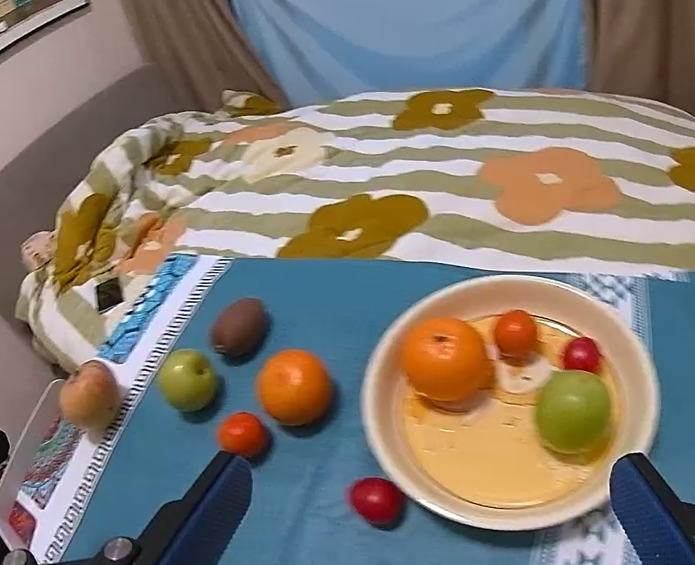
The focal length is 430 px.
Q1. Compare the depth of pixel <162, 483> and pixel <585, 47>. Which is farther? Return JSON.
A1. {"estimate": "pixel <585, 47>"}

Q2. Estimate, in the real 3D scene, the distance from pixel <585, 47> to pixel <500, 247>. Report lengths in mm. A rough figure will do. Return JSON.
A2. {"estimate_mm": 970}

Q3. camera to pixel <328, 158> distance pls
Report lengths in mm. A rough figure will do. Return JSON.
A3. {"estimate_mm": 1081}

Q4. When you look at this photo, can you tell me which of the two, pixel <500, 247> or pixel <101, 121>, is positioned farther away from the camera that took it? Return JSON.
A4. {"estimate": "pixel <101, 121>"}

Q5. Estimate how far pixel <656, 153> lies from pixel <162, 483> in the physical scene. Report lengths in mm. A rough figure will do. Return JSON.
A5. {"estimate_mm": 1058}

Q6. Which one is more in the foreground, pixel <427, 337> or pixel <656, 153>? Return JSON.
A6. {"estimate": "pixel <427, 337>"}

